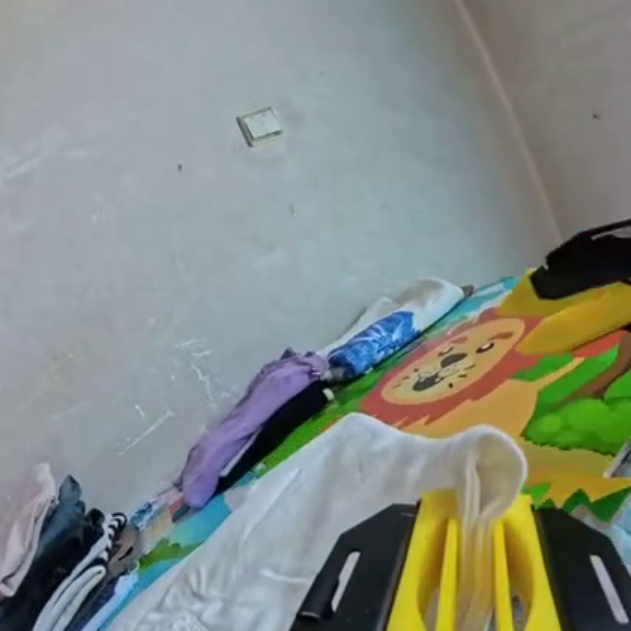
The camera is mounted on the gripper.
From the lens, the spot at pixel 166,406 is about 1339mm away.
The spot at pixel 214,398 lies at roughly 1390mm from the camera.
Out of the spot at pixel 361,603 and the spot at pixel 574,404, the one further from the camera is the spot at pixel 574,404.
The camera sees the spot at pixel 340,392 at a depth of 1090mm.
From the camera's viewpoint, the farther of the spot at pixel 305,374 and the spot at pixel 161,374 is the spot at pixel 161,374.
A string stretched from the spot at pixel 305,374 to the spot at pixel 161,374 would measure 548mm.
